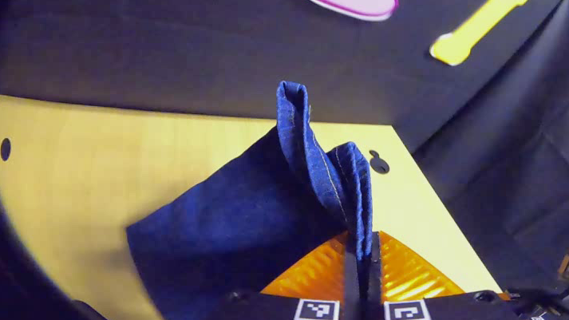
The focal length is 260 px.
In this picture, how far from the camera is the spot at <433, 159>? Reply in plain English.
As far as I can tell, the spot at <433, 159> is 709 mm from the camera.
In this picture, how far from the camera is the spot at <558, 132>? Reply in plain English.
As far as I can tell, the spot at <558, 132> is 368 mm from the camera.
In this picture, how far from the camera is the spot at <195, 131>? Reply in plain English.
As far as I can tell, the spot at <195, 131> is 402 mm from the camera.
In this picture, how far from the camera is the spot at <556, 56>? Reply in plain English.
As far as I can tell, the spot at <556, 56> is 295 mm from the camera.
